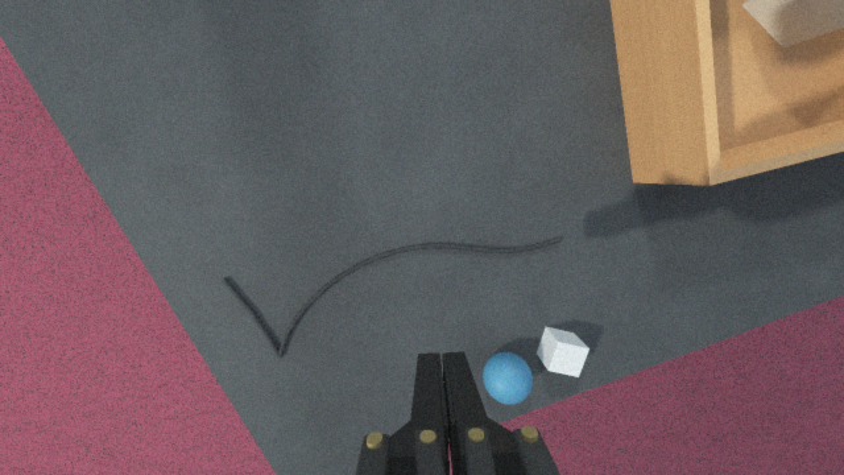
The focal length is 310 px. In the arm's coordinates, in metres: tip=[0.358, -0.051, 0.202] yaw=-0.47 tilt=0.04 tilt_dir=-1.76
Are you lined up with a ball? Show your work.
Ball: at (507, 378)
Where the gripper would land: (429, 273)
Error right in the image ≈ 0.060 m
Error up in the image ≈ -0.082 m
Image right, in the arm's axes = (cos(yaw), sin(yaw)) = (cos(-0.47), sin(-0.47)) = (0.892, -0.453)
Image up, in the arm's axes = (-sin(yaw), cos(yaw)) = (0.453, 0.892)
Move = error right × image right + error up × image up = 0.060 × (0.892, -0.453) + (-0.082) × (0.453, 0.892) = (0.016, -0.100) m
Goal = tip + move = (0.358, -0.051) + (0.016, -0.100) = (0.374, -0.151) m
Length of the move = √(0.016² + (-0.100)²) = 0.101 m
Lined up (within 0.02 m)? 0.101 ≥ 0.02, so no
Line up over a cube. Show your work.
Cube: at (562, 351)
Where the gripper would land: (429, 273)
Error right in the image ≈ 0.109 m
Error up in the image ≈ -0.067 m
Image right, in the arm's axes = (cos(yaw), sin(yaw)) = (cos(-0.47), sin(-0.47)) = (0.892, -0.453)
Image up, in the arm's axes = (-sin(yaw), cos(yaw)) = (0.453, 0.892)
Move = error right × image right + error up × image up = 0.109 × (0.892, -0.453) + (-0.067) × (0.453, 0.892) = (0.067, -0.109) m
Goal = tip + move = (0.358, -0.051) + (0.067, -0.109) = (0.425, -0.160) m
Length of the move = √(0.067² + (-0.109)²) = 0.128 m
Already lined up (within 0.02 m)? 0.128 ≥ 0.02, so no
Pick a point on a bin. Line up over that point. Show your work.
Bin: at (745, 86)
Where the gripper would land: (429, 273)
Error right in the image ≈ 0.260 m
Error up in the image ≈ 0.143 m
Image right, in the arm's axes = (cos(yaw), sin(yaw)) = (cos(-0.47), sin(-0.47)) = (0.892, -0.453)
Image up, in the arm's axes = (-sin(yaw), cos(yaw)) = (0.453, 0.892)
Move = error right × image right + error up × image up = 0.260 × (0.892, -0.453) + 0.143 × (0.453, 0.892) = (0.297, 0.010) m
Goal = tip + move = (0.358, -0.051) + (0.297, 0.010) = (0.655, -0.041) m
Length of the move = √(0.297² + 0.010²) = 0.297 m
Already lined up (within 0.02 m)? 0.297 ≥ 0.02, so no
